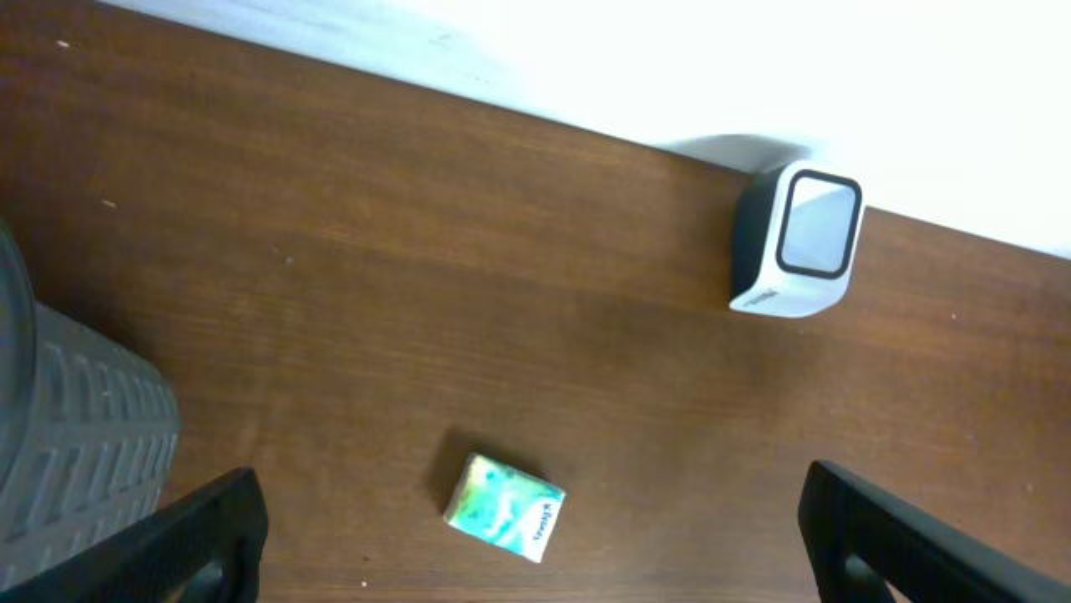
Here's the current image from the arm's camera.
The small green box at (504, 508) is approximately 0.053 m in width.
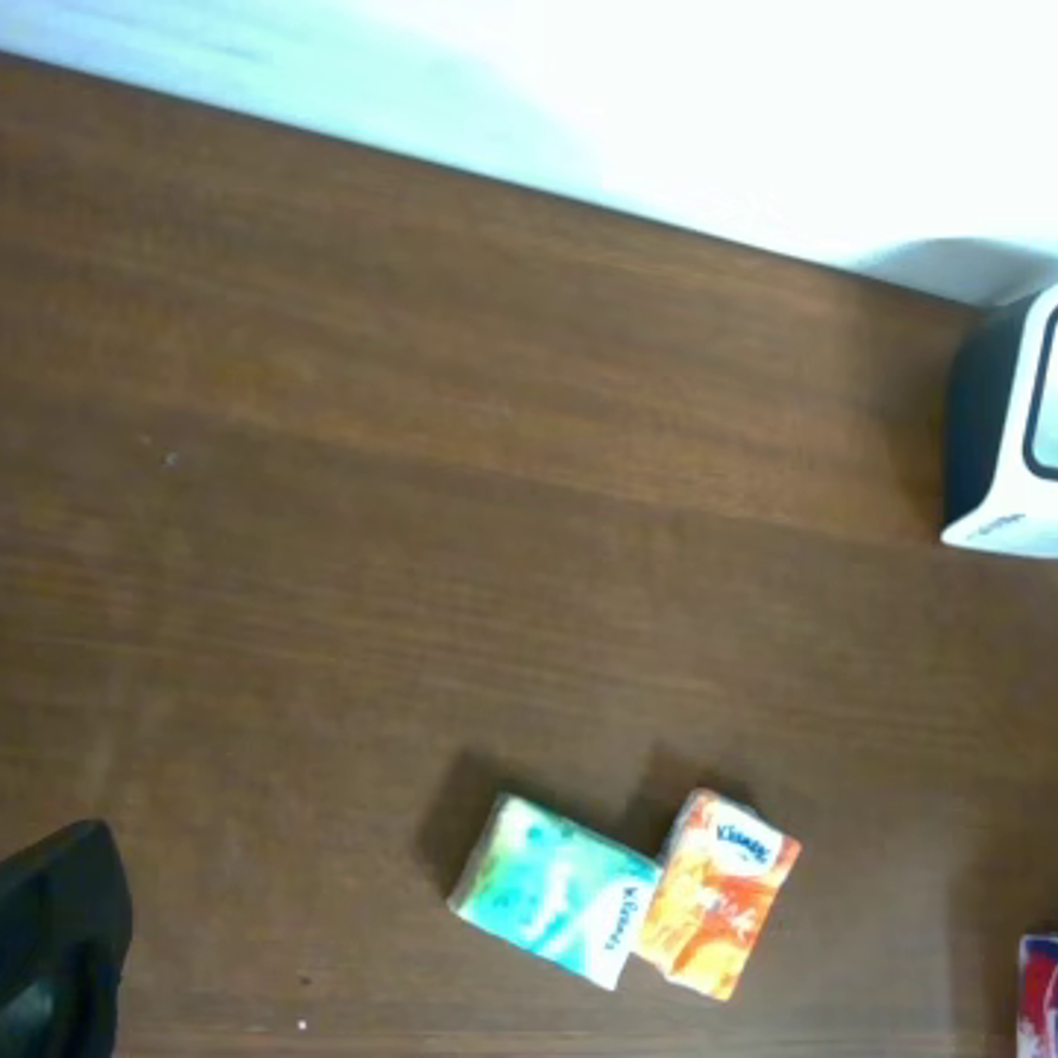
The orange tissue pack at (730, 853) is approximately 0.047 m in width.
